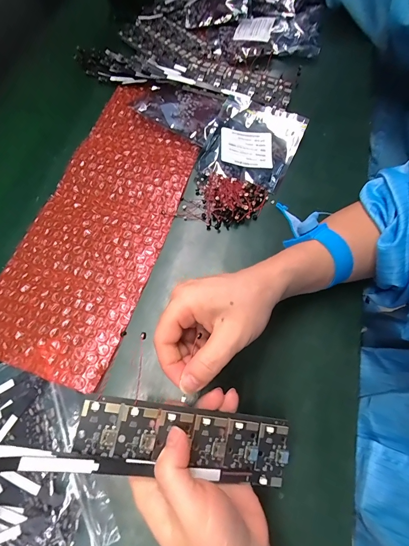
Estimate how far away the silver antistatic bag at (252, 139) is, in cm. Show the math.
Opposite edges: (204, 130), (295, 155)
Actual span: about 10.7 cm
Apparent span = sqrt((295 - 204)^2 + (155 - 130)^2) = 94 px
Focal length: about 290 px
Distance = focal length * actual span / apparent span = 290 * 10.7 / 94 = 33.0 cm
